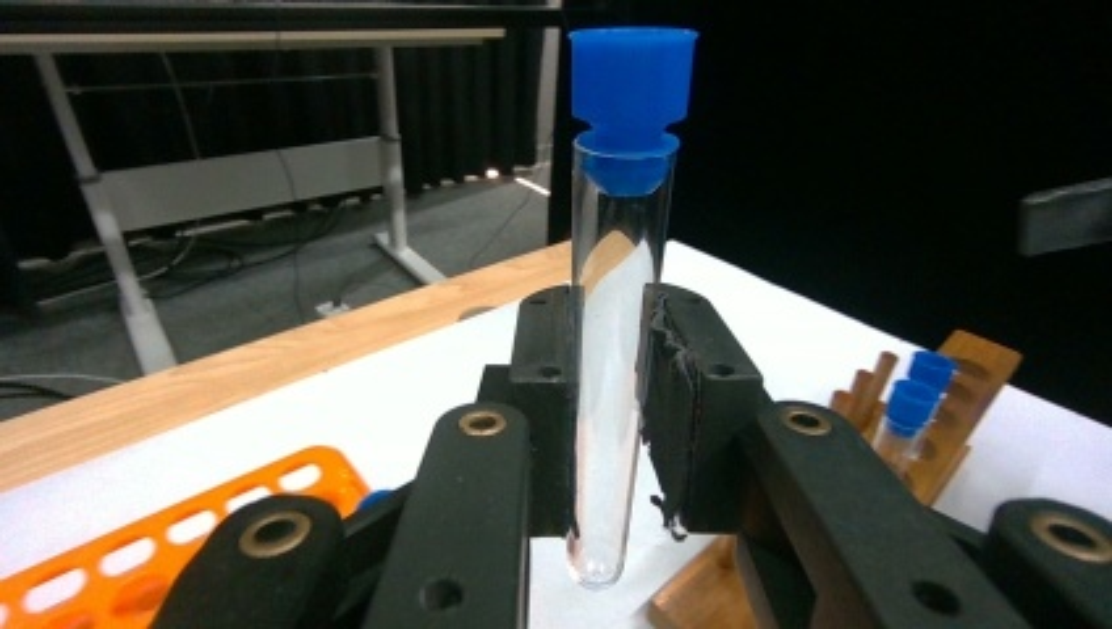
> To have a horizontal scan of the image reach the blue cap near 913,399 before the blue-capped test tube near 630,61, should it begin at the right or left edge?
right
> Seen by the camera, which item is not farther left, the blue-capped test tube or the blue cap near 913,399?
the blue cap
